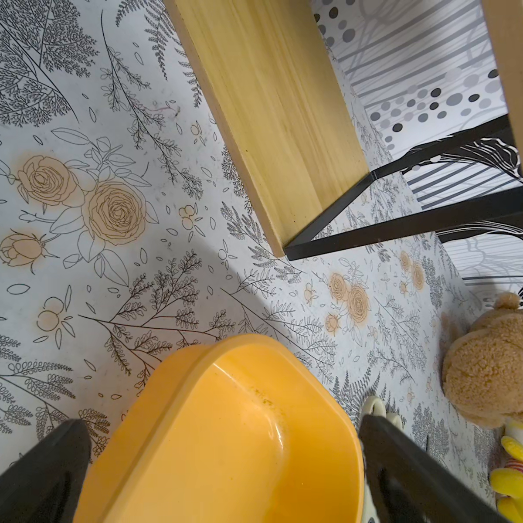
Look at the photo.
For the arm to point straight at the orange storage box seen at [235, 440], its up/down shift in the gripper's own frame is 116 millimetres down.
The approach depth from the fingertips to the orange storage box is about 74 millimetres.
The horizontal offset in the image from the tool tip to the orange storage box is 12 millimetres to the right.
